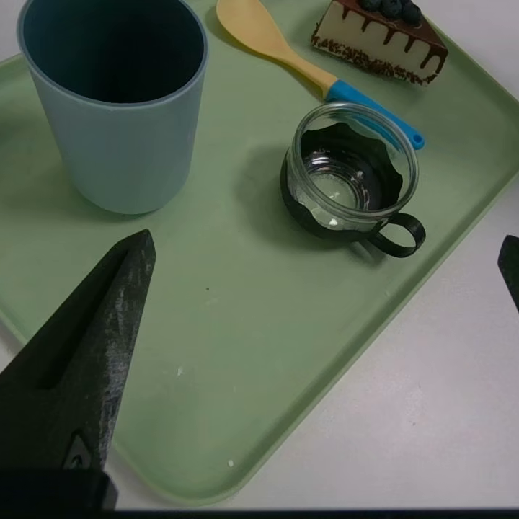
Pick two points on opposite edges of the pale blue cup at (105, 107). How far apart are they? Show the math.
Real size ≈ 6.3 cm
Edge pixels: (42, 107), (199, 107)
Apparent size = 199 − 42 = 157 px
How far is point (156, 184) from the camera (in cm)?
23.7
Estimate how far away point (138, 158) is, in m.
0.21
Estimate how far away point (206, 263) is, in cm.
26.9
